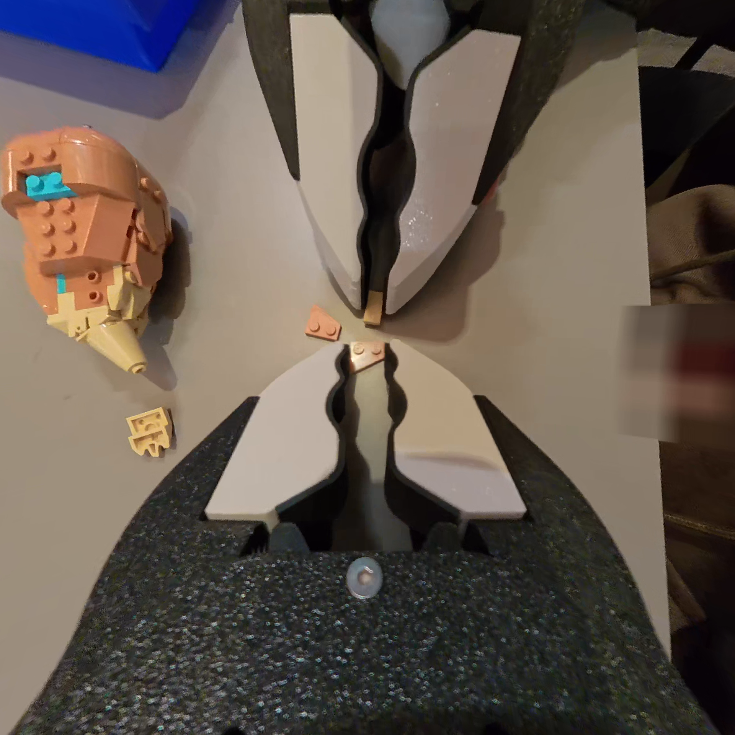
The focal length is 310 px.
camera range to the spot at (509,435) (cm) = 8
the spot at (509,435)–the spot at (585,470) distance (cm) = 8
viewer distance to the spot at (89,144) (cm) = 12
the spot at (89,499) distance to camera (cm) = 14
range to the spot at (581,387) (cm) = 14
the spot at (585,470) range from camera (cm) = 14
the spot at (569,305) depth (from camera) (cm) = 15
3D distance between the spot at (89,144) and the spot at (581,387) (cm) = 22
